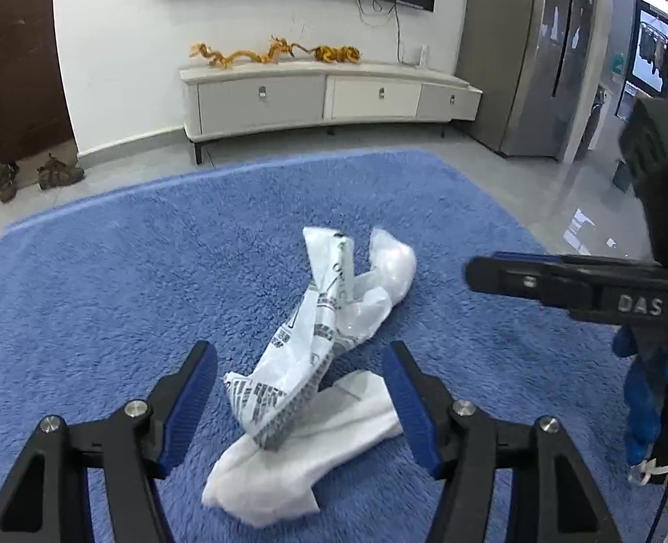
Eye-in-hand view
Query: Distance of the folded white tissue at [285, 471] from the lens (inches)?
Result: Depth: 4.6 in.
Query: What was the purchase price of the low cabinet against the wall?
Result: The purchase price of the cabinet cannot be determined from the photograph.
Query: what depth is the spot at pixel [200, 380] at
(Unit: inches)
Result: Depth: 3.8 in.
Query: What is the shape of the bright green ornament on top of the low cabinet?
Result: The ornament on the cabinet is golden yellow rather than green, and it has a long, winding shape.
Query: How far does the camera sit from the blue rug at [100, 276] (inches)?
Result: Close to 7.8 in.
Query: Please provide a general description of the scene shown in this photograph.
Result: The photograph shows a room in which a crumpled, printed plastic wrapper and a white cloth or tissue lie on a blue rug, with black gripper jaws in the foreground. A low cabinet bearing an elongated ornament stands against the far wall, and a tall metallic appliance is visible to its right. Some dark footwear rests on the floor at the left.
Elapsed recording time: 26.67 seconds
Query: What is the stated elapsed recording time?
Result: The stated elapsed recording time is 26.67 seconds.
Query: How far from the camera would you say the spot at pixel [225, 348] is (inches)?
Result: It's 7.1 in away.
